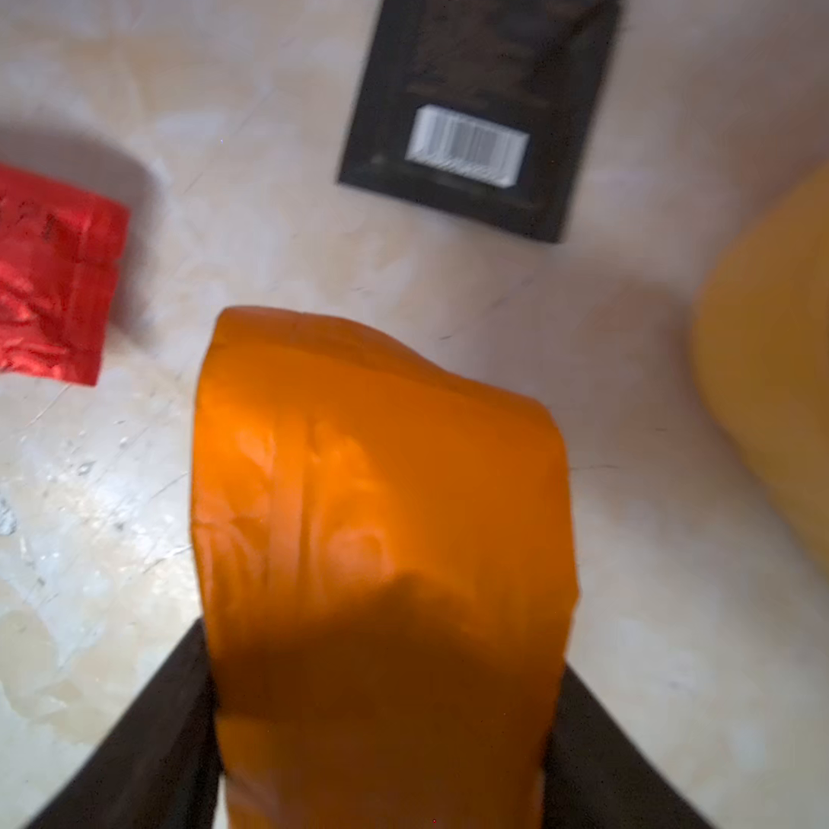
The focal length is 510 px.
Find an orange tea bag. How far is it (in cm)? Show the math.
Pixel: (380, 485)
Endpoints: (196, 568), (575, 568)
Span in pixels = 575 - 196 = 379 px
True span ~ 5.2 cm
Distance = focal length * true span / span in pixels = 510 * 5.2 / 379 = 7.0 cm
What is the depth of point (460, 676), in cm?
6.8
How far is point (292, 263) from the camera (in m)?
0.177
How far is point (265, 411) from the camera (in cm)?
7.1
